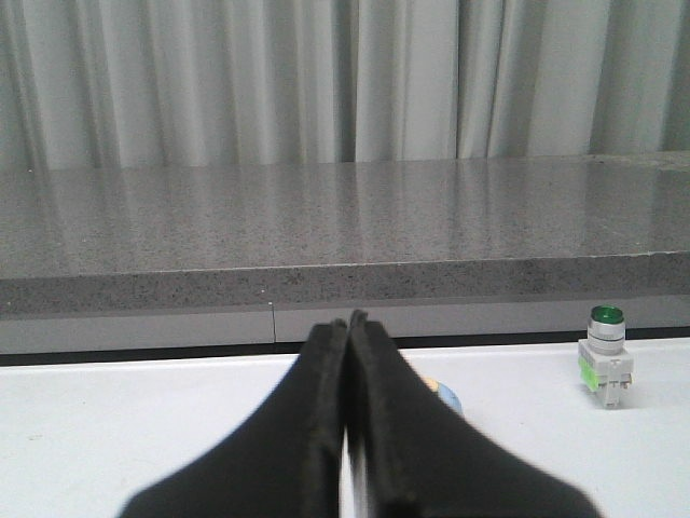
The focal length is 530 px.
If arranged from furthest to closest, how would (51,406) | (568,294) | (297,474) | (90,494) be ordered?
(568,294) → (51,406) → (90,494) → (297,474)

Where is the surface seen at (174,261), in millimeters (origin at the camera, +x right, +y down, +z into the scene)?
(-174, 27, 538)

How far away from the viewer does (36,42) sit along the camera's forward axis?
1.05 meters

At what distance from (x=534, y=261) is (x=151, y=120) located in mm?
904

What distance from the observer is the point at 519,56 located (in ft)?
3.62

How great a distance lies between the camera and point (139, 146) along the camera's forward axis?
1.14 m

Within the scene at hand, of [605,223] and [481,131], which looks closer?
[605,223]

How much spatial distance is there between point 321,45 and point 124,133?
45.0cm

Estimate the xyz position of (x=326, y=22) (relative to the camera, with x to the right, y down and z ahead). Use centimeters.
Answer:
(-3.9, -42.2, 105.5)

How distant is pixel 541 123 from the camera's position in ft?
3.87

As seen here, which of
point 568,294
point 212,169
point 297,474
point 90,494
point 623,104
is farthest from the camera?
point 623,104

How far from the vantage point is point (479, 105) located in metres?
1.11

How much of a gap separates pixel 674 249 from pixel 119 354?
568mm

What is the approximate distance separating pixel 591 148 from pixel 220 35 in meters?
0.84

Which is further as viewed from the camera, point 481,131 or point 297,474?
point 481,131

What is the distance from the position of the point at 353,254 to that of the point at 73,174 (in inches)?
31.66

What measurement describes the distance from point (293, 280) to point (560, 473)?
275 mm

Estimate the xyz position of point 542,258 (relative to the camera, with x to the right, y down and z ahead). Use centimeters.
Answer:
(19.2, 2.3, 51.8)

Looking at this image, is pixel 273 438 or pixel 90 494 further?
pixel 90 494

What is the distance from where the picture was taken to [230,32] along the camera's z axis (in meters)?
1.09

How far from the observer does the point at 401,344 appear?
0.56 meters

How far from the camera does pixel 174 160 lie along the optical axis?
116.7cm

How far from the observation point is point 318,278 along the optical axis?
0.52m
